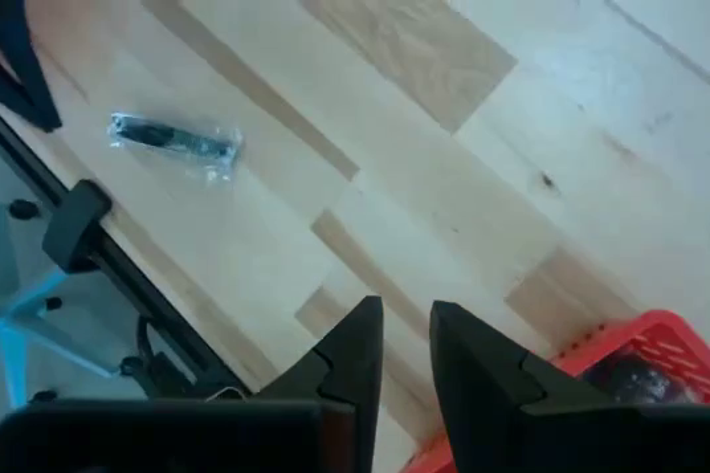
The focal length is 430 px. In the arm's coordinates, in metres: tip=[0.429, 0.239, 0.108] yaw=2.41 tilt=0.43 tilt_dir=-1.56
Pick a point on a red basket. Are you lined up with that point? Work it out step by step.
Red basket: at (659, 335)
Where the gripper would land: (456, 267)
Gap right in the image ~ 0.079 m
Gap up in the image ~ -0.019 m
Image right, in the arm's axes = (cos(yaw), sin(yaw)) = (cos(2.41), sin(2.41)) = (-0.744, 0.668)
Image up, in the arm's axes = (-sin(yaw), cos(yaw)) = (-0.668, -0.744)
Move = gap right * image right + gap up * image up = 0.079 * (-0.744, 0.668) + (-0.019) * (-0.668, -0.744) = (-0.046, 0.067) m
Goal = tip + move = (0.429, 0.239) + (-0.046, 0.067) = (0.383, 0.306) m
Distance to move = sqrt((-0.046)**2 + 0.067**2) = 0.081 m
Lined up (within 0.02 m)? 0.081 >= 0.02, so no
